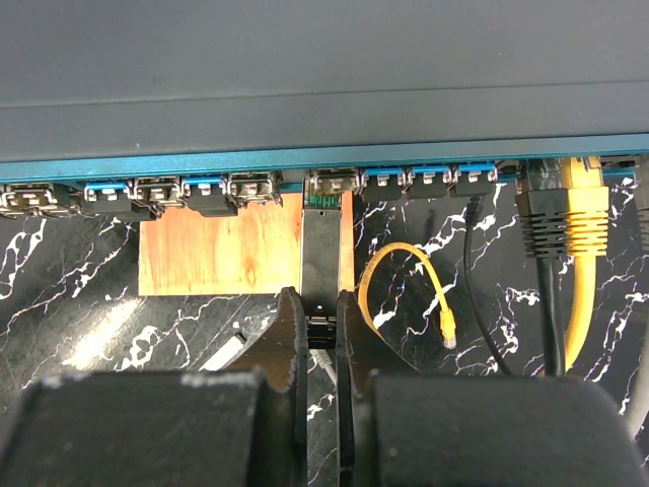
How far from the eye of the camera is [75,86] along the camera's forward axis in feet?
0.371

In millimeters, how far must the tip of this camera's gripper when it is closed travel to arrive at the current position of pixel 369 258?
292

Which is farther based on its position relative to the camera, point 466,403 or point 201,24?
point 201,24

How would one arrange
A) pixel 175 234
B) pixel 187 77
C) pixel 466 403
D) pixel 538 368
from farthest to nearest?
pixel 538 368 → pixel 175 234 → pixel 187 77 → pixel 466 403

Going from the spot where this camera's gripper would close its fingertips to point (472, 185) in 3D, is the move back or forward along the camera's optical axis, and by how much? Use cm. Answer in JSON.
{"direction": "back", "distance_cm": 2.4}

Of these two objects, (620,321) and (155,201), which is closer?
(155,201)

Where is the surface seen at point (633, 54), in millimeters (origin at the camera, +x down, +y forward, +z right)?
(-59, 119, 92)

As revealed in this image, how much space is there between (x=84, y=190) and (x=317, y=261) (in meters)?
0.075

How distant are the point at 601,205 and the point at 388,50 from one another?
8.4cm

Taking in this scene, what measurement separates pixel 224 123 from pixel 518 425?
106 millimetres

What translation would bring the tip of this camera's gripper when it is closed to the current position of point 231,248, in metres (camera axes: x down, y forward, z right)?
(-0.019, 0.265, -0.099)

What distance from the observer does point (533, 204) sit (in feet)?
0.415

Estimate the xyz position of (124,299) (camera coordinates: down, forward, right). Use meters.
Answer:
(0.055, 0.415, -0.215)

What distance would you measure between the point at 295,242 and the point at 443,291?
17.2cm

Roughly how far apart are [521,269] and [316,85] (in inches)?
15.94

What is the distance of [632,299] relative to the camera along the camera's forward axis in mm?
454

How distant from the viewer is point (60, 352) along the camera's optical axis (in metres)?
0.406

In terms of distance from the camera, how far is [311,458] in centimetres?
41.4

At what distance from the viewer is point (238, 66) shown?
0.115 meters

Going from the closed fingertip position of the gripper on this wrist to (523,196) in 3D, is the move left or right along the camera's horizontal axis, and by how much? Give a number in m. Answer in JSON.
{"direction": "right", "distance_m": 0.066}

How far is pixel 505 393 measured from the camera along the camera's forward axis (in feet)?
0.108

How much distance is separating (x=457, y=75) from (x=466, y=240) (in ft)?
1.141

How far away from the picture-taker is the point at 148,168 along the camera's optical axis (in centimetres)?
11.2

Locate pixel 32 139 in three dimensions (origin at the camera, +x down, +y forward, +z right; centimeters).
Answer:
(-3.1, 11.1, -8.4)

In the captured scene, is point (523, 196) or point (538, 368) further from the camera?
point (538, 368)

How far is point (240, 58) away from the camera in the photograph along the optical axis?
11.5 cm

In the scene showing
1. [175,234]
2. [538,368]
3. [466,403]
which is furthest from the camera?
[538,368]
